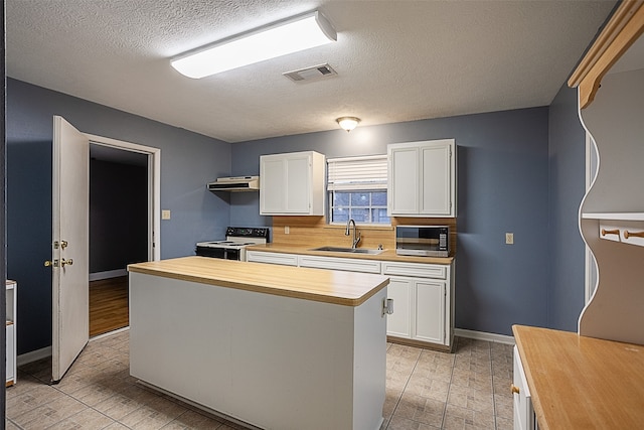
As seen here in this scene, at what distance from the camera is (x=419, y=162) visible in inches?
138

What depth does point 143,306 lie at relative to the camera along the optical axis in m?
2.38

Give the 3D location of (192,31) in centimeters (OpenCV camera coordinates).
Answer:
(-78, -111, 200)

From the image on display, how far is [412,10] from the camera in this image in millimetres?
1781

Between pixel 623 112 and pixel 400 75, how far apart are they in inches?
66.7

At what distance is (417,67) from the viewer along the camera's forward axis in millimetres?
2465

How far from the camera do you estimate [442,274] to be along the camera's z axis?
3152mm

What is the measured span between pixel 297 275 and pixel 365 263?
1465mm

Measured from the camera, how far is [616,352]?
114cm

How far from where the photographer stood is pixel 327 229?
14.3 ft

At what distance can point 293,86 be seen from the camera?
283 cm

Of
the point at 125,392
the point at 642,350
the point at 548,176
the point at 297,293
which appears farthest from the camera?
the point at 548,176

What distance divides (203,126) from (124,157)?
8.02 ft

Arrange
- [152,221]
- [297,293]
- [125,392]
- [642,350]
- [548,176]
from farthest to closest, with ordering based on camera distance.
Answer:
[152,221]
[548,176]
[125,392]
[297,293]
[642,350]

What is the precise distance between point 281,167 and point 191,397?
9.27 feet

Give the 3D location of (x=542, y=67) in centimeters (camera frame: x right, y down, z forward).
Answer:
(164, -109, 244)

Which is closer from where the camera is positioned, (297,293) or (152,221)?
(297,293)

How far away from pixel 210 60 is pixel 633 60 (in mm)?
2220

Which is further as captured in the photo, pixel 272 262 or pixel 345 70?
pixel 272 262

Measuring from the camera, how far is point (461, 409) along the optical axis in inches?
87.8

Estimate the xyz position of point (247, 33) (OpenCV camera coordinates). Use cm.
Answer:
(-45, -109, 199)

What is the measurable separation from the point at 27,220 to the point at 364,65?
10.2 ft

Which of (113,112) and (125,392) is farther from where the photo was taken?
(113,112)
